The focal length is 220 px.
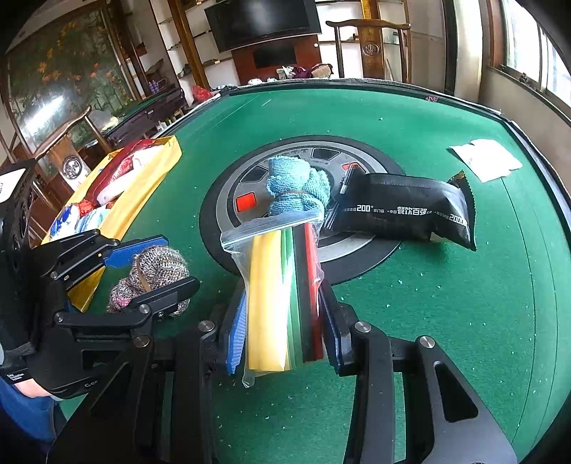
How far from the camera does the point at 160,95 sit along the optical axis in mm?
1504

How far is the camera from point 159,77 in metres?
2.386

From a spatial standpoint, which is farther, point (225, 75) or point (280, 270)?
point (225, 75)

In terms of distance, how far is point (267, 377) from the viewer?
0.388 ft

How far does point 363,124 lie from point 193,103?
2.939m

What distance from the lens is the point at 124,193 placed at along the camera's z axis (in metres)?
0.240

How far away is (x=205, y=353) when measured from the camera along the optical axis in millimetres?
65

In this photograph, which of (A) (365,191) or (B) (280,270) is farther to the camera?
(A) (365,191)

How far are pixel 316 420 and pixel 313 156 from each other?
0.264 m

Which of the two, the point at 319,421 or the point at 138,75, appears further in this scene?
the point at 138,75

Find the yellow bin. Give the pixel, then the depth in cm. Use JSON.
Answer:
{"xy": [143, 189], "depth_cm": 27.3}

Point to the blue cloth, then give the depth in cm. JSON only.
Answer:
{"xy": [296, 186], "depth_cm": 17.0}

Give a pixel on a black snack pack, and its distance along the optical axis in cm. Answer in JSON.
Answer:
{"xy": [403, 214], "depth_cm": 14.3}

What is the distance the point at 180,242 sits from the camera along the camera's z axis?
21.3 centimetres

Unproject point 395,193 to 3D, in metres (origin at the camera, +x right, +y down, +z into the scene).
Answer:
(0.082, -0.029, 0.144)

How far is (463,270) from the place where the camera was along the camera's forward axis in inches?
5.10

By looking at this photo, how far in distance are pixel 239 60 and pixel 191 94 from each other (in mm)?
873

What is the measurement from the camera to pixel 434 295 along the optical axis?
126mm

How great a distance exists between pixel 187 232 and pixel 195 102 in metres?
2.955

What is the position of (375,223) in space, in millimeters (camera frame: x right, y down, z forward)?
(69, -7, 156)
